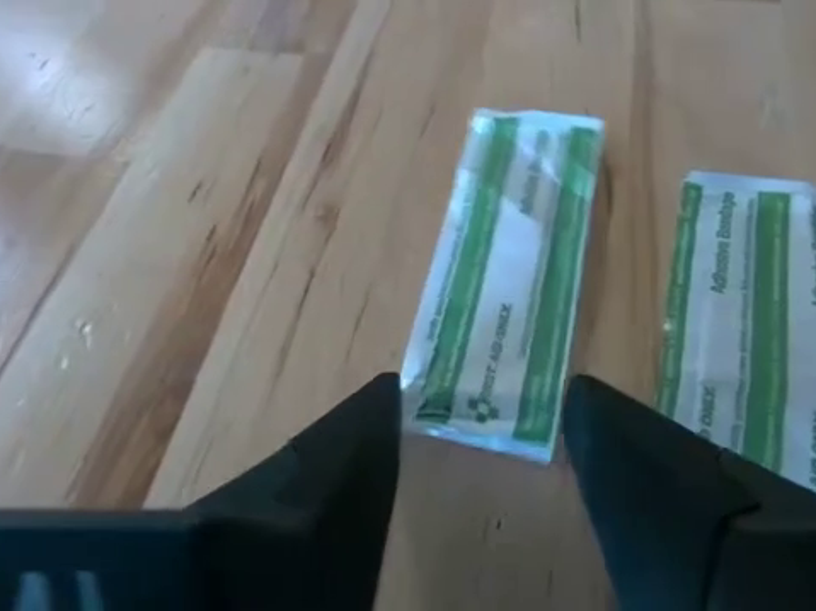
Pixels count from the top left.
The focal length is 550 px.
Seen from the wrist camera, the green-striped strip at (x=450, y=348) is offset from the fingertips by 0.009 metres to the left.
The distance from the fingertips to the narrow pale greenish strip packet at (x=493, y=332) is 0.019 metres.
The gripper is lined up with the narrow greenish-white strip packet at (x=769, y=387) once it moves 0.043 metres to the right and 0.013 metres up.
